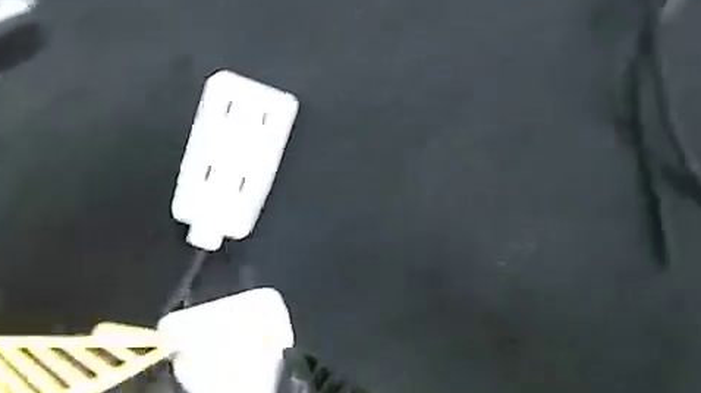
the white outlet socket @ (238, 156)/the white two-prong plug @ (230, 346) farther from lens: white outlet socket
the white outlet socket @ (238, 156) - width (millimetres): 32
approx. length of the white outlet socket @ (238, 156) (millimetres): 60
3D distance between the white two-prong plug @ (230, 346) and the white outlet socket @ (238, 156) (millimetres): 116
